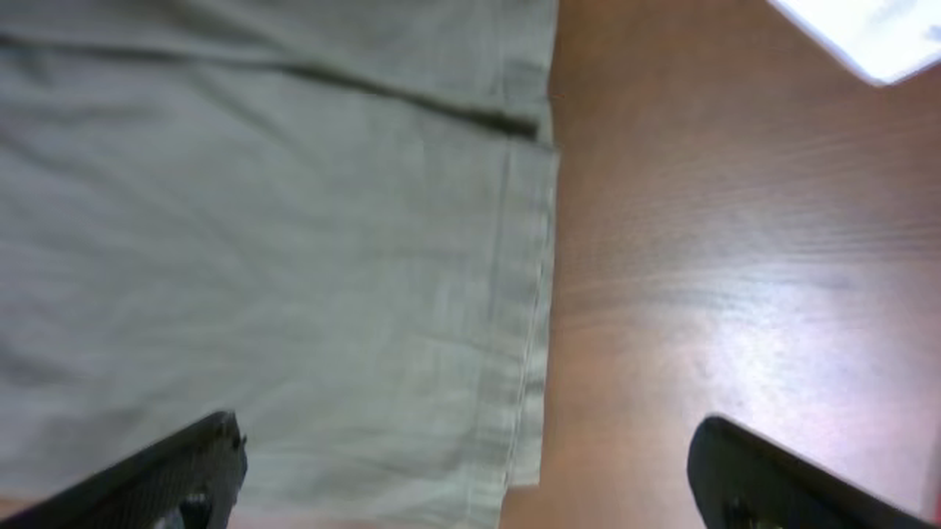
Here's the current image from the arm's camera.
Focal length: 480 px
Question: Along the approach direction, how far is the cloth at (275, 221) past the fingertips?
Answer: approximately 146mm

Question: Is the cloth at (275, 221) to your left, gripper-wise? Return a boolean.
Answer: true

